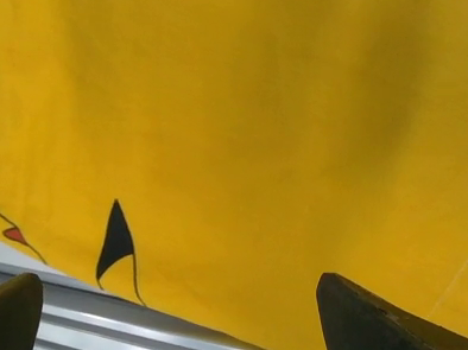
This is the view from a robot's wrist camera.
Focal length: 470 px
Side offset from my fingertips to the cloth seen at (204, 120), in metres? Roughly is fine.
0.01 m to the right

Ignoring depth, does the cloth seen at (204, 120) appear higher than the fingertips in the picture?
yes

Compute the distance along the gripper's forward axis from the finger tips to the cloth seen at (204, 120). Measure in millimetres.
about 103 mm

